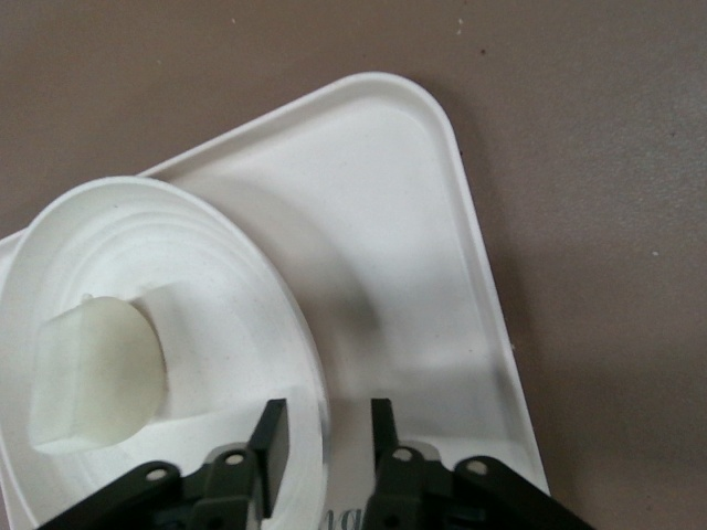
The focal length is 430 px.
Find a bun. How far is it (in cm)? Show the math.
Position in the image: (95, 377)
Edge pixels: (97, 298), (97, 447)
Size in pixels = 447 − 298 = 149 px
Actual size ≈ 6.0 cm
Depth = focal length × actual size ÷ size in pixels = 430 × 6.0 ÷ 149 = 17.3 cm
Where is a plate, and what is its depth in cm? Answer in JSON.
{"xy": [210, 330], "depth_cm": 19.5}
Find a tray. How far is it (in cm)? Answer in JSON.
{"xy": [443, 321], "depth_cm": 15.8}
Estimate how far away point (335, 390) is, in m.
0.177
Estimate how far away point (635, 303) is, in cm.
13.8
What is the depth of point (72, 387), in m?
0.166
